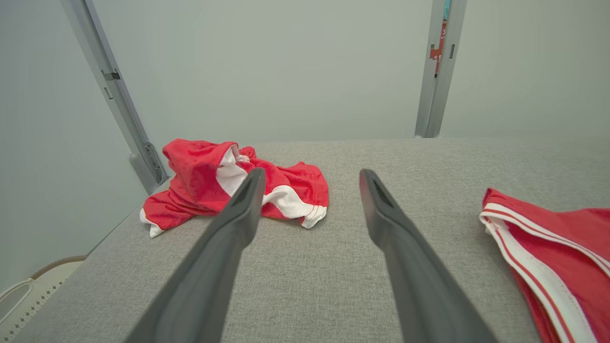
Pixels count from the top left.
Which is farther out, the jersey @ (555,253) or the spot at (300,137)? spot at (300,137)
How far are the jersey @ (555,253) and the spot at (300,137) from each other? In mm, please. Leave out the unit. 668
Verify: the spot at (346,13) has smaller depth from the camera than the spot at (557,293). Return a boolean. false
